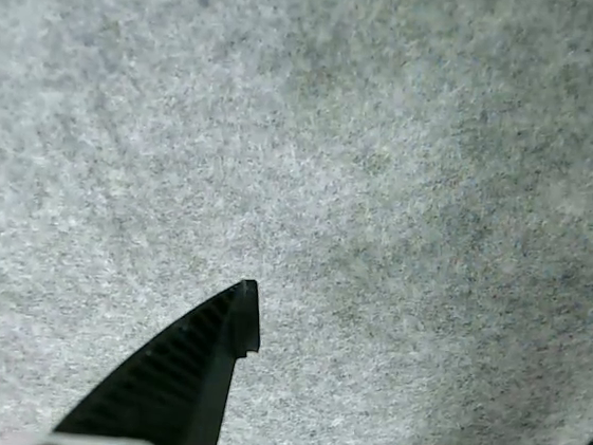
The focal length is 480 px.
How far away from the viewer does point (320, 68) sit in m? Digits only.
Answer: 0.141
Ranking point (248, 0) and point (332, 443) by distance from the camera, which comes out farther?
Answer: point (332, 443)
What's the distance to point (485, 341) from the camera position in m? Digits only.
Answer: 0.208
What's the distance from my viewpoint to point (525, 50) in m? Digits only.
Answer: 0.144
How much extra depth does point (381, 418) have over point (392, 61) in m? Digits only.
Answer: 0.089
